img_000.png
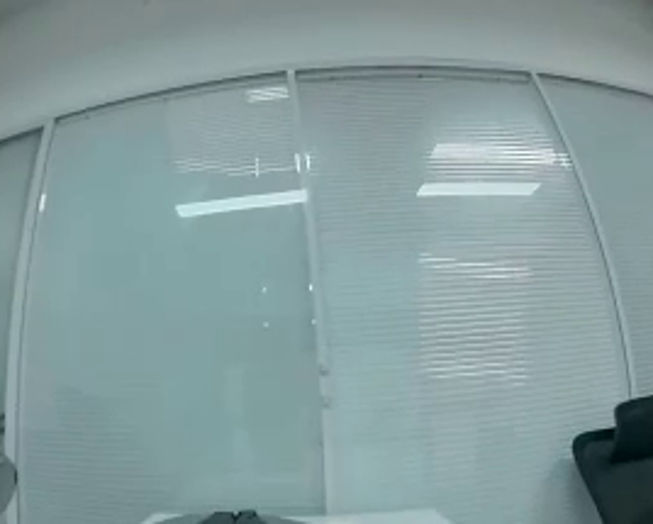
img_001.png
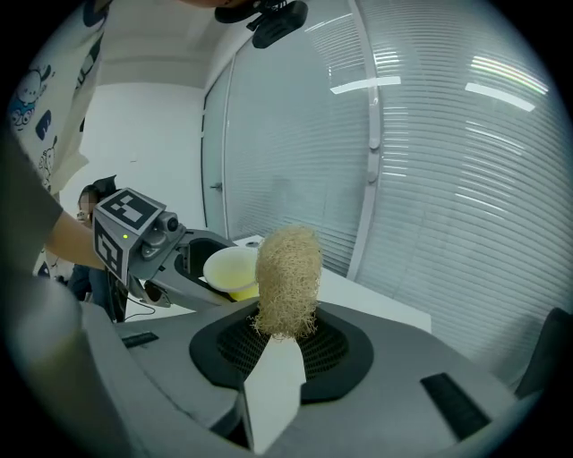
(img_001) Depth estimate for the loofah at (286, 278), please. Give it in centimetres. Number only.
9.1
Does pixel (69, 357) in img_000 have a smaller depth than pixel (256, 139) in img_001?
no
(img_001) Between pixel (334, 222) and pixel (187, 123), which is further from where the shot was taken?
pixel (187, 123)
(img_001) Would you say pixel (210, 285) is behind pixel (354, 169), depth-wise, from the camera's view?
no
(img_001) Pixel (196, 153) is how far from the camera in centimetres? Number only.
145.5
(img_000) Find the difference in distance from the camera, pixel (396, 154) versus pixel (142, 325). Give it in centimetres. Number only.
29.4
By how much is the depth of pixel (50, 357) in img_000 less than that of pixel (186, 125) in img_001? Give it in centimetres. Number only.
28.1
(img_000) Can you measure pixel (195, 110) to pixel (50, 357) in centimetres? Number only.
107.0
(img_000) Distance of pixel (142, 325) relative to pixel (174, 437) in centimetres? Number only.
36.5
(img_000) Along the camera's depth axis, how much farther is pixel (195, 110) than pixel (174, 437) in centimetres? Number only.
44.5
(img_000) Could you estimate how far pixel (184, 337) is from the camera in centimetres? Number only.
103.3
